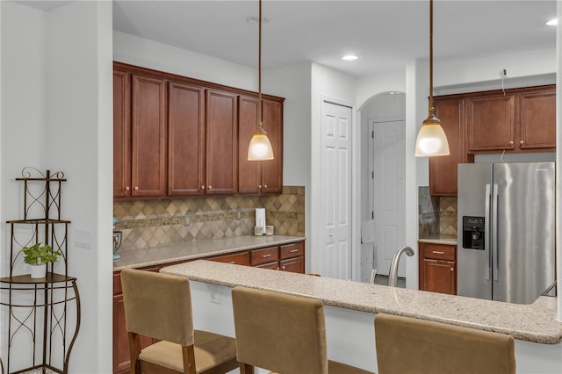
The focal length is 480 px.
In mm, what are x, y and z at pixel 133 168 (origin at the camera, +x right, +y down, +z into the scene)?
(-1144, -147, 3732)

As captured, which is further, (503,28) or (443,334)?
(503,28)

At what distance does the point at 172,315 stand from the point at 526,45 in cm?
405

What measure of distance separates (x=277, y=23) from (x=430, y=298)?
257cm

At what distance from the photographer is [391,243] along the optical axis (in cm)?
684

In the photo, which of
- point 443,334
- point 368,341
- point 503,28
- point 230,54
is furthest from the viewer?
point 230,54

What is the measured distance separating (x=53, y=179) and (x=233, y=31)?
184cm

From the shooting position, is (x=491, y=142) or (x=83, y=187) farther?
(x=491, y=142)

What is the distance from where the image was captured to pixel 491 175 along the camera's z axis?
435cm

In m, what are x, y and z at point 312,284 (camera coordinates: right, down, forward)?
(0.15, 0.48, 2.35)

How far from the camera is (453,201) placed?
5.35 m

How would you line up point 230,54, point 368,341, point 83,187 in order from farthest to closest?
point 230,54, point 83,187, point 368,341

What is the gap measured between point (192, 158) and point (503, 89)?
10.2 feet

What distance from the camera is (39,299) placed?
3412mm

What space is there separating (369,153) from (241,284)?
5.02 meters

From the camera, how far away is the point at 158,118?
3.94 metres

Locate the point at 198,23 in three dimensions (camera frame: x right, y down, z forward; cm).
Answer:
(-65, -129, 379)

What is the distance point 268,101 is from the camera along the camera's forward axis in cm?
501

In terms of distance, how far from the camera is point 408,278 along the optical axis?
498 cm

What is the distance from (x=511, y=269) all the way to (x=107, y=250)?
11.0 ft

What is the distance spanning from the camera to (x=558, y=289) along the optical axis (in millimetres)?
1862

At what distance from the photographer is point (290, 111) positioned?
517 centimetres
